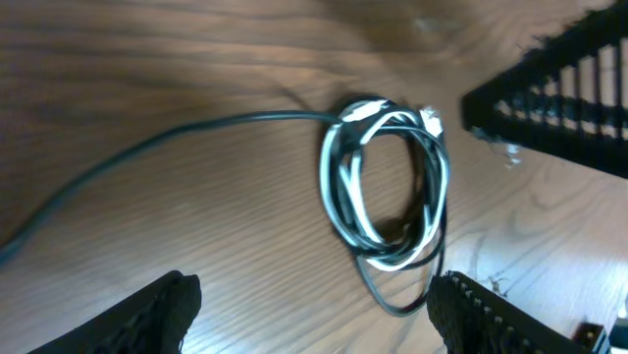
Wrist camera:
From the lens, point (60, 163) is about 14.8 centimeters away.
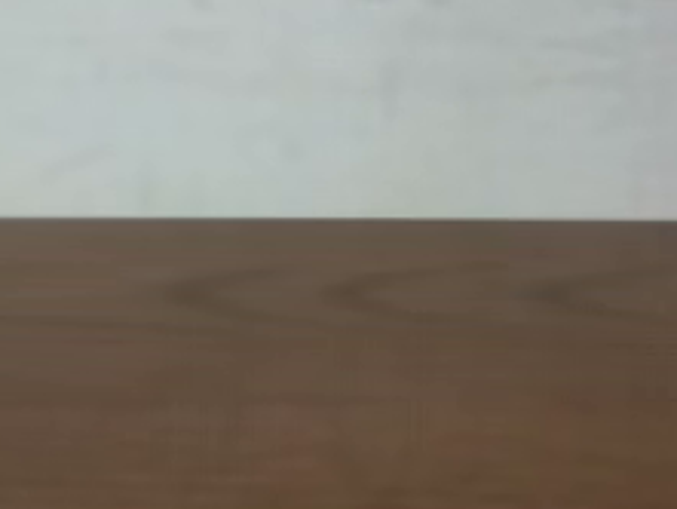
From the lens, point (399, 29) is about 58.0 centimeters away.
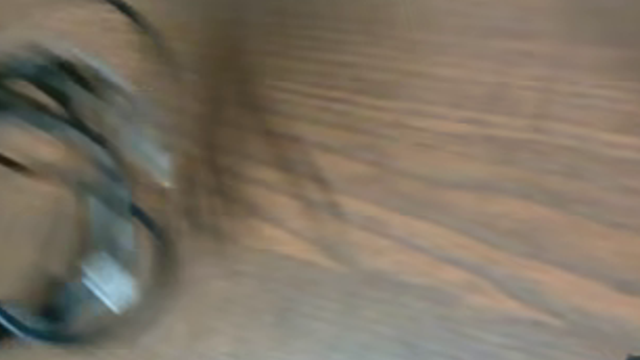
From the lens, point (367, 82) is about 35.9 centimeters away.
